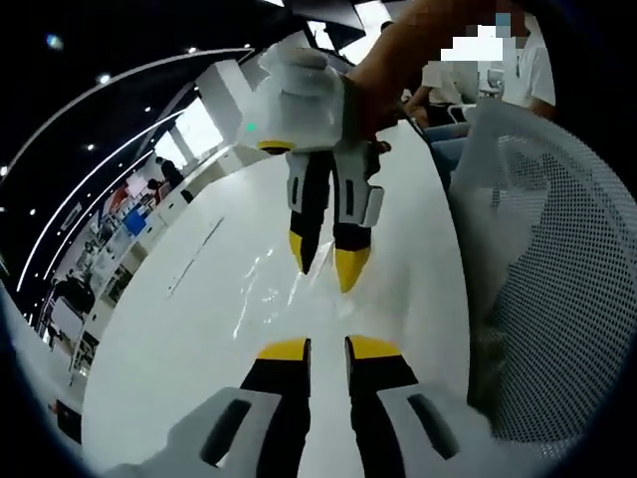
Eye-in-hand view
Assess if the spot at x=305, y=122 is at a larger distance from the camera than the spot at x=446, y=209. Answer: no
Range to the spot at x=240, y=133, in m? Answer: 0.128 m
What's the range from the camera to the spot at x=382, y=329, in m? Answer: 0.194 m
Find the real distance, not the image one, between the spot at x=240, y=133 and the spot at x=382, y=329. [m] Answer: 0.214 m
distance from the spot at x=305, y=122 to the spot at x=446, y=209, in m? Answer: 0.248 m
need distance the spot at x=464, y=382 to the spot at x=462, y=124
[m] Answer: 1.088 m
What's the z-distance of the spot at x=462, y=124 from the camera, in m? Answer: 0.754 m
